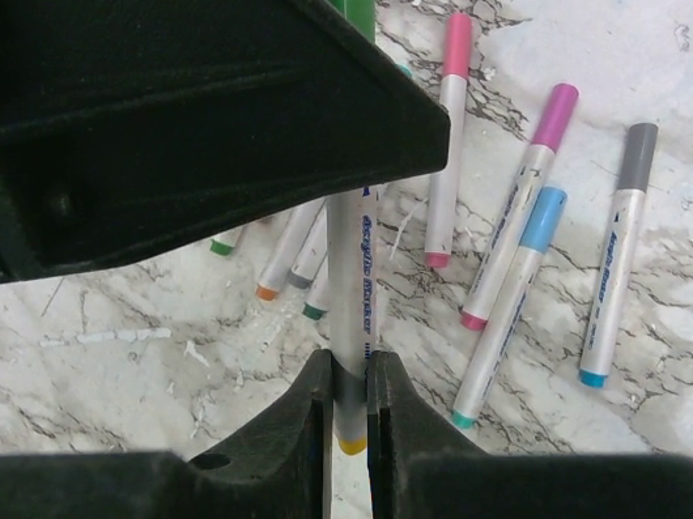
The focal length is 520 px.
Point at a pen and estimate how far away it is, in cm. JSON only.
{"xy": [633, 179], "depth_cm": 23.2}
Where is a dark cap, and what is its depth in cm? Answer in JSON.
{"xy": [642, 136], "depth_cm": 23.1}
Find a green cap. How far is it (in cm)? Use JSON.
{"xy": [354, 0], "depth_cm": 10.9}
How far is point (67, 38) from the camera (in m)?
0.074
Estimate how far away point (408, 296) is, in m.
0.264
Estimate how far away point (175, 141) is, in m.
0.087
